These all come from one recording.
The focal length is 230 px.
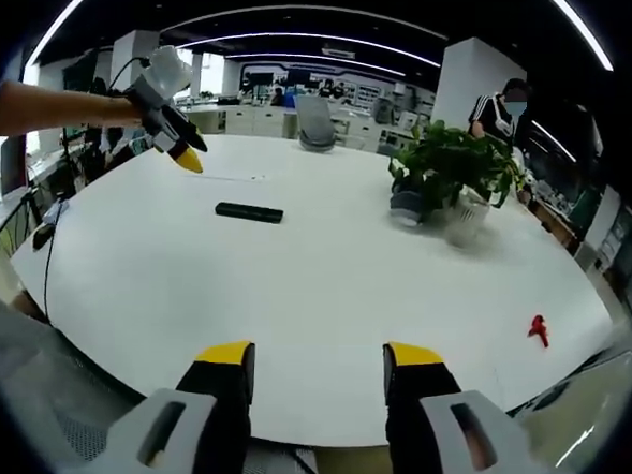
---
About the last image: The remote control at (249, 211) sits 0.467 metres from the camera.
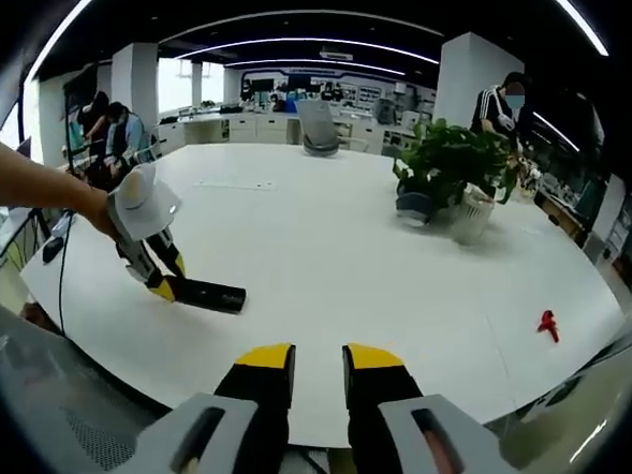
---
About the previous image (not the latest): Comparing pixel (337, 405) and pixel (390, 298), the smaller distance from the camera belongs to pixel (337, 405).
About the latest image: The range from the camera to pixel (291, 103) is 2.990 metres.
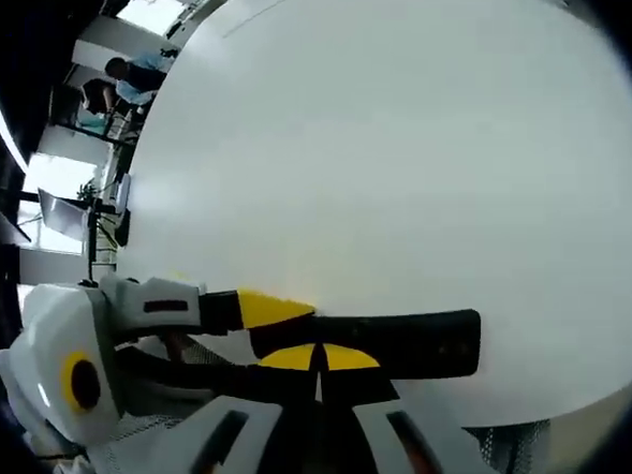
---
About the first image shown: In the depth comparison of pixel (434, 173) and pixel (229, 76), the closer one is pixel (434, 173).
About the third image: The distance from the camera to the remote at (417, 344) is 0.099 metres.
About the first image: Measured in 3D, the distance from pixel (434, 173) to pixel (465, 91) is 2.564 metres.
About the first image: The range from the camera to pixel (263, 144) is 0.983 metres.
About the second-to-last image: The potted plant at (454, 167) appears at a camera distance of 0.476 metres.
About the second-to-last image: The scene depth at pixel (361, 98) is 4.864 metres.
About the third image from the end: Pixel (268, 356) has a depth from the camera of 0.236 metres.
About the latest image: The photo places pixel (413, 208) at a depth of 0.122 metres.
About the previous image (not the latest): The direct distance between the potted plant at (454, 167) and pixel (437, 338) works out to 0.419 metres.
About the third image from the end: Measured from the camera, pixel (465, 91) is 1.866 metres away.
